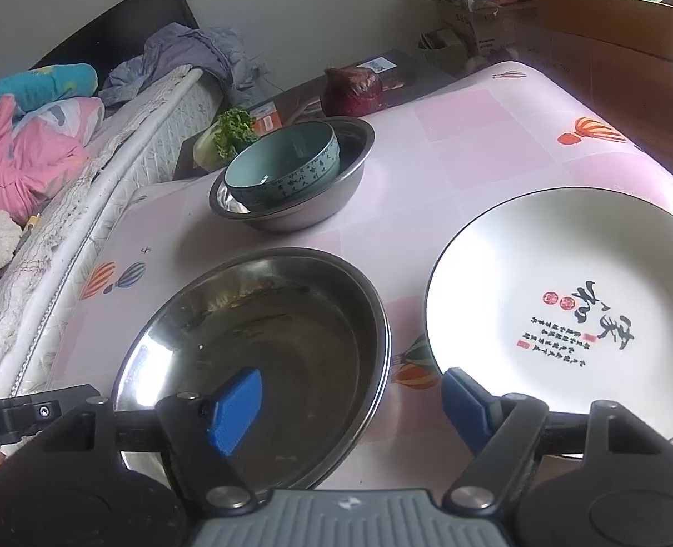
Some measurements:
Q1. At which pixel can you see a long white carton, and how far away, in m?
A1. I can't find the long white carton in this picture.

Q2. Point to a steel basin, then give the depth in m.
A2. (x=322, y=189), 0.33 m

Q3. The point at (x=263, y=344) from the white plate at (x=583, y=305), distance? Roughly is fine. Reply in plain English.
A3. Approximately 0.22 m.

